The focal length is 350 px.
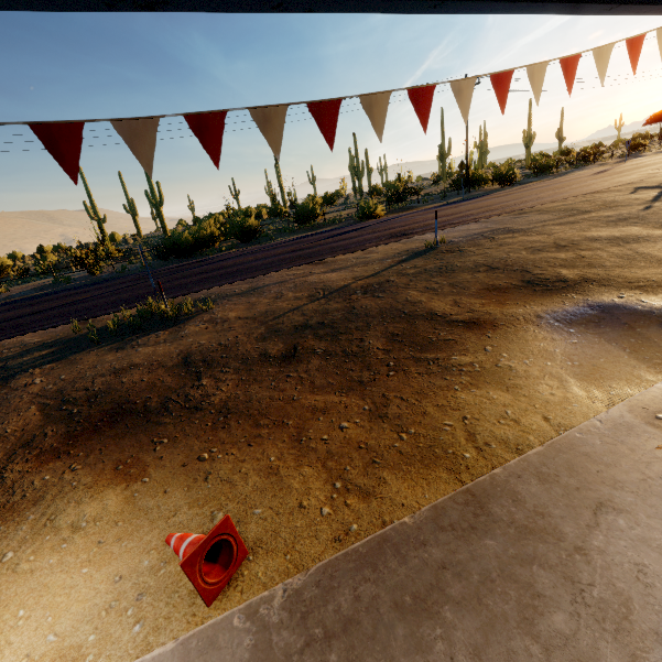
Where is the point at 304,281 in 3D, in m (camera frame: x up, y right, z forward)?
(1.39, -0.74, 9.82)

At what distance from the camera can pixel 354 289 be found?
341 inches

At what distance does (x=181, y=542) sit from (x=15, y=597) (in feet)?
4.37

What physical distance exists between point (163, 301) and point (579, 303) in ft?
29.0

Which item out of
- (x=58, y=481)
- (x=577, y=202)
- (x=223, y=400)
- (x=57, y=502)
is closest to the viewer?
(x=57, y=502)

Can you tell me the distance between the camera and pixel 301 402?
4622 mm

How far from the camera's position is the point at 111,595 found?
2.64 metres

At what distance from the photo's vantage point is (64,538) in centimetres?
314

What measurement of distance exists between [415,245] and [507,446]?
9.71 metres

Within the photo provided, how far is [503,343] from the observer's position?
5.28m

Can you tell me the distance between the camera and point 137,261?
838 inches

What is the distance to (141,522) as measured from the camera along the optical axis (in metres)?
3.21

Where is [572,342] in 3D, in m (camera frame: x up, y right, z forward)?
(-0.15, 3.44, 5.07)

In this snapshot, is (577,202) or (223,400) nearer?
(223,400)

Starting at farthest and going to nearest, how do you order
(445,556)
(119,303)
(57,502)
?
(119,303) > (57,502) > (445,556)

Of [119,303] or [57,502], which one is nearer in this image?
[57,502]

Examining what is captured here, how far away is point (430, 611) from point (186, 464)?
9.12 feet

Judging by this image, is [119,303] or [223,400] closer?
[223,400]

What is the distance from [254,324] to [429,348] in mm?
3741

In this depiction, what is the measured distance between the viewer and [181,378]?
5692 mm

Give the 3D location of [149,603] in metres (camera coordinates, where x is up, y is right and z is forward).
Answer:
(-1.96, -1.31, 2.54)

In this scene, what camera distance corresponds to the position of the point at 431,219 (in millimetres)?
17120

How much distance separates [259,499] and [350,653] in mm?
1504
